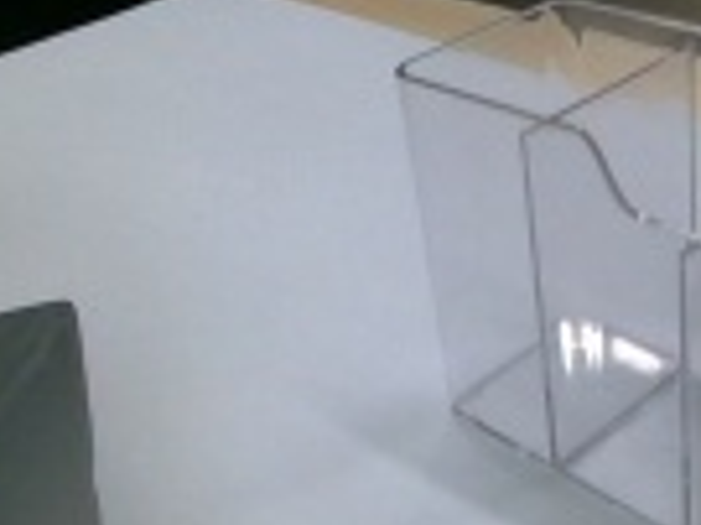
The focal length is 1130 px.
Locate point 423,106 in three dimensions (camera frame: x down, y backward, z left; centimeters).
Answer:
(-3.6, -25.8, -1.7)

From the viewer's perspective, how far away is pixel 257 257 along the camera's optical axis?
1.324ft

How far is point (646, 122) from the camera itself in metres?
0.257

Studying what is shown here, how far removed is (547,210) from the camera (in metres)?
0.239

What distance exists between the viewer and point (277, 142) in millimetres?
485

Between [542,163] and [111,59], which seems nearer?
[542,163]

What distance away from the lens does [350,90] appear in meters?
0.522

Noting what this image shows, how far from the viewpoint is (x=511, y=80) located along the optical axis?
0.923 ft

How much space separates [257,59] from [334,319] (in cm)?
24.6

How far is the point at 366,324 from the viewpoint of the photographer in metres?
0.356

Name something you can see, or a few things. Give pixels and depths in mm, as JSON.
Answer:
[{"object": "holder", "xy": [682, 361], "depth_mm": 224}]

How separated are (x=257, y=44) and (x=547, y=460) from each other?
36.4cm

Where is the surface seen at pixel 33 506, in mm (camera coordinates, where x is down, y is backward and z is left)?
(16, -76, 20)

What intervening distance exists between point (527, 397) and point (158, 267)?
0.573 ft

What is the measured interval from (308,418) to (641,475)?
0.103 metres

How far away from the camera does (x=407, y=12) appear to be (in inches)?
26.45
